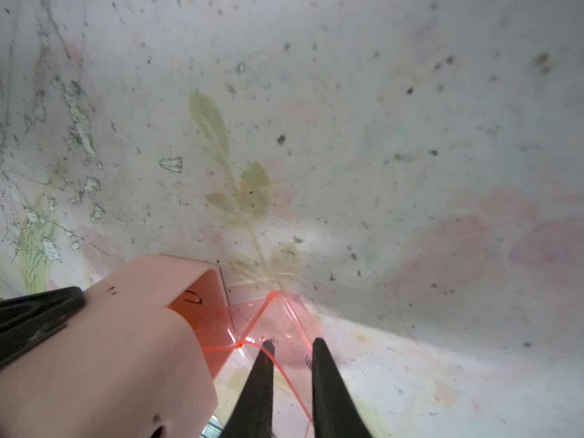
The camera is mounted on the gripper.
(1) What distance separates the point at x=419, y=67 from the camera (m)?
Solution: 0.063 m
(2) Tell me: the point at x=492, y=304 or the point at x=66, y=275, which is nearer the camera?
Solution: the point at x=492, y=304
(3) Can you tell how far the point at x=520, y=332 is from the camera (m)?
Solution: 0.080 m
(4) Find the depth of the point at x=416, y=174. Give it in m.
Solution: 0.073 m
